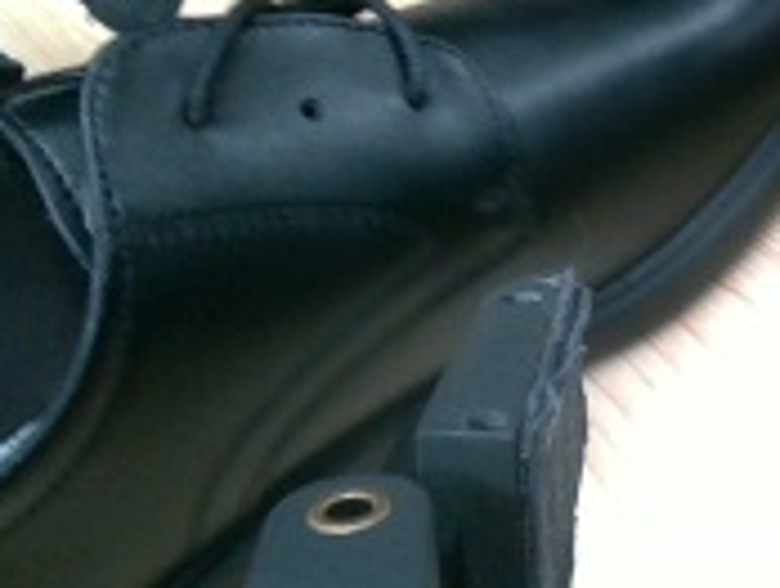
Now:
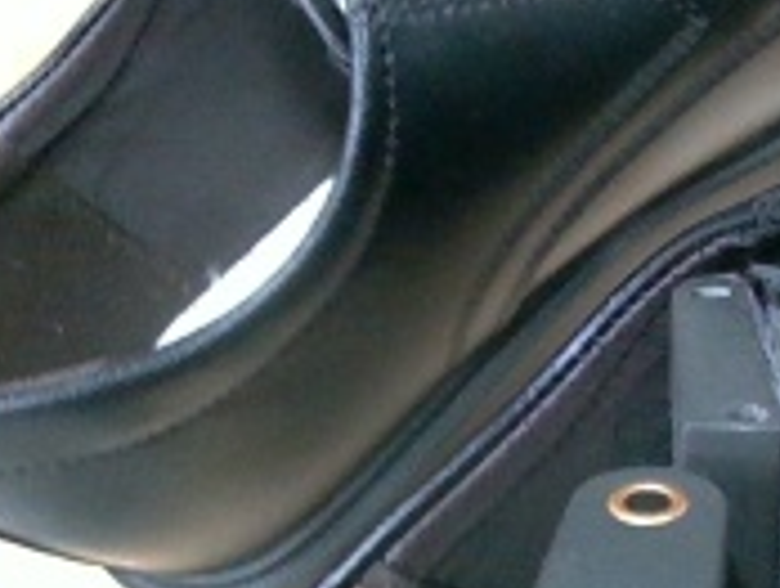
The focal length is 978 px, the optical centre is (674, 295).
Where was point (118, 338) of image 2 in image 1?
out of view
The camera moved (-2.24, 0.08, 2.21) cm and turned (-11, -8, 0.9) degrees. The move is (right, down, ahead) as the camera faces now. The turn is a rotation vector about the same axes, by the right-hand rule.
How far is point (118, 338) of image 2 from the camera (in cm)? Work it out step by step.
Same point in image 1: out of view, so can't triangulate
Depth ≈ 17.6 cm
